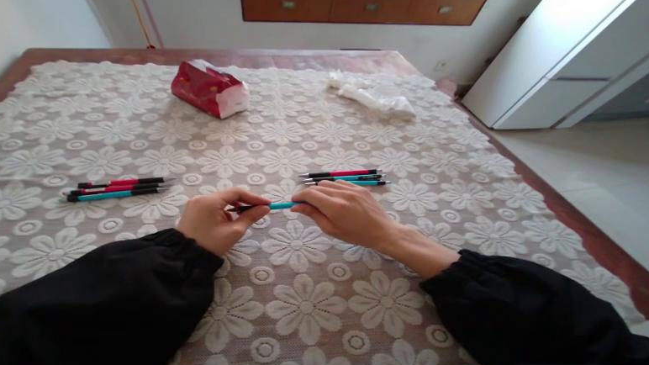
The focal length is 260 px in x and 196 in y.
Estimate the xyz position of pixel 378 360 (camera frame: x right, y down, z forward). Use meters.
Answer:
(0.058, 0.243, 0.237)

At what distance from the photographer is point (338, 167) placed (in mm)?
454

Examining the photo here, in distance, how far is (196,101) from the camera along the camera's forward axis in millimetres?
501

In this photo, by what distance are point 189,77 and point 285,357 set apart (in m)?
0.591

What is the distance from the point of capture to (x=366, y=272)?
1.024 ft

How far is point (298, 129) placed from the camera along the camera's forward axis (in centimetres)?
52.3

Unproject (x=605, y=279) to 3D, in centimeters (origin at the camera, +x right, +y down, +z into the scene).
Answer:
(37.6, 17.4, 35.9)

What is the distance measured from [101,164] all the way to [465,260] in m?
0.532

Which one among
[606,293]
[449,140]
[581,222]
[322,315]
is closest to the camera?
[322,315]

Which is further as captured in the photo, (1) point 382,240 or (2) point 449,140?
(2) point 449,140

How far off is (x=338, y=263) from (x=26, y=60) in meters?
0.843

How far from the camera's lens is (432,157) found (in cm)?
51.4

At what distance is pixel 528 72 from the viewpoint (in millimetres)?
1771

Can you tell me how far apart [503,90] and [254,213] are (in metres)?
2.186

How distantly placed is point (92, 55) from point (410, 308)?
0.921 m

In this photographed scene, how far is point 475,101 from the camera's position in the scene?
2.206 m

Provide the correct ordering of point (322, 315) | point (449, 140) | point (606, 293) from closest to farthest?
point (322, 315), point (606, 293), point (449, 140)

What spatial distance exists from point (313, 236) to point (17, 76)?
729 millimetres

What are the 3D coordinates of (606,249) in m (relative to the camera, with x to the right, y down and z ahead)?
(0.414, 0.134, 0.406)

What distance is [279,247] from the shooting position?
0.320m

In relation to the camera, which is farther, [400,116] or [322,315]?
[400,116]

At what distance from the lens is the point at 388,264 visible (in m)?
0.326
